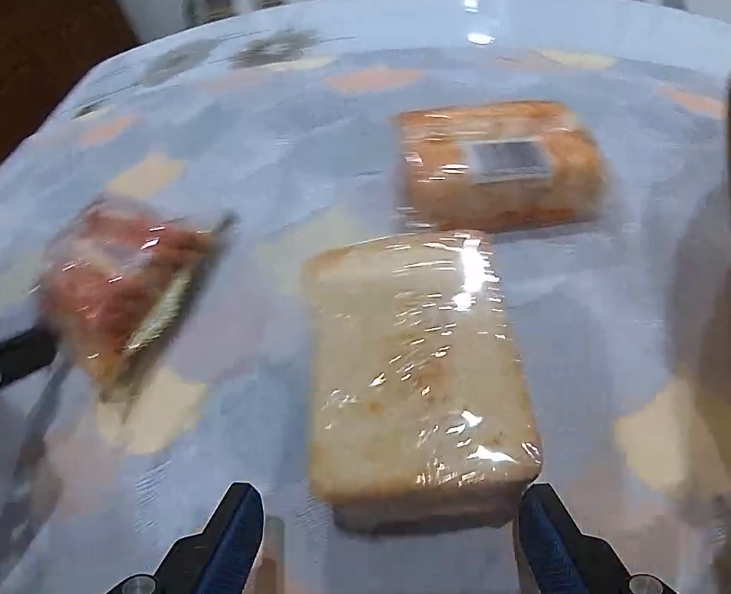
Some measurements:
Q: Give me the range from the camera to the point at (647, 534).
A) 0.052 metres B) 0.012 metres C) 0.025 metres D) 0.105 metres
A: D
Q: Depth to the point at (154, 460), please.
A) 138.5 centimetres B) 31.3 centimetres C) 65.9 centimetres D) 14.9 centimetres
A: D
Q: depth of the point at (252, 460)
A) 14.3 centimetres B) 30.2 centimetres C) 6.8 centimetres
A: A
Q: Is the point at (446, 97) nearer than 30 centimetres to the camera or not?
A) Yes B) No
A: A
